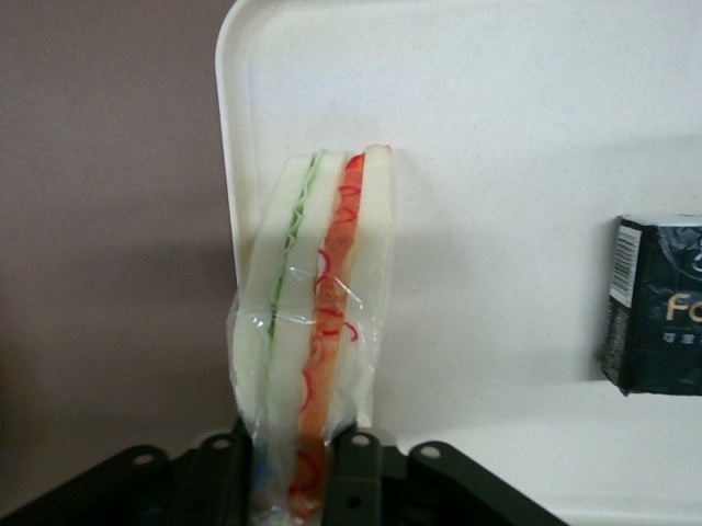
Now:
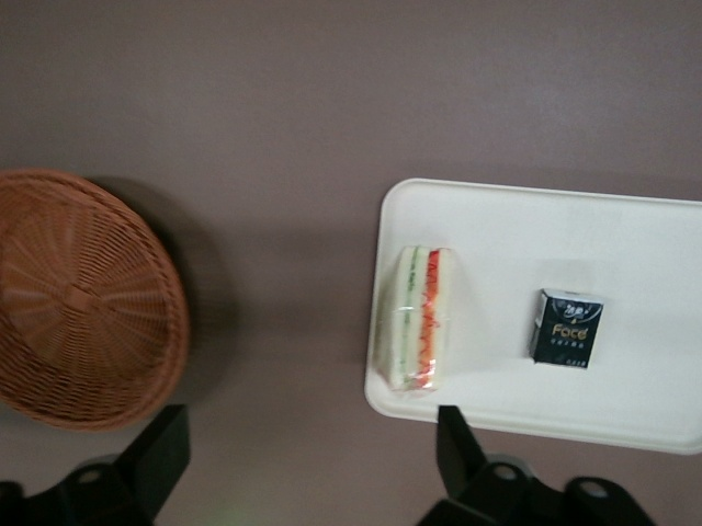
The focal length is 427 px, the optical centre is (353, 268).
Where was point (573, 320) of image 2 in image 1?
out of view
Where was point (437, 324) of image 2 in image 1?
[353, 331]
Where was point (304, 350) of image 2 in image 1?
[133, 406]
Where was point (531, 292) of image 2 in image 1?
[593, 227]
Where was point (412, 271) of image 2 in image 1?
[300, 204]
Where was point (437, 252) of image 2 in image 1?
[360, 159]
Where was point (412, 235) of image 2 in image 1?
[302, 128]
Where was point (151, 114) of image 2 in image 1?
out of view
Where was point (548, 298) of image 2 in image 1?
[646, 231]
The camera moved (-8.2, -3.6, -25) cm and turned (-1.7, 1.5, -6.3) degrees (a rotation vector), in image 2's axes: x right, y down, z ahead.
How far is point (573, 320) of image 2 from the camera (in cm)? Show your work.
Same point in image 1: out of view, so can't triangulate
Estimated depth ≈ 41.0 cm
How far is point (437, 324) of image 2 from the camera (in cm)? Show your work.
Same point in image 1: (353, 331)
Lens distortion: small
Corrected for the turn = (353, 331) rotated by (1.7, -1.5, 6.3) degrees = (336, 317)
Parallax in x = 336 − 437 = -101 px
Pixels from centre = 336 − 353 = -17 px
Depth = (focal length × move right − pixels from centre × move ahead) ÷ parallax = (427 × (-8.2) − (-17) × (-25)) ÷ (-101) = (-3501.4 − 425) ÷ (-101) = -3926.4 ÷ (-101) = 38.9 cm
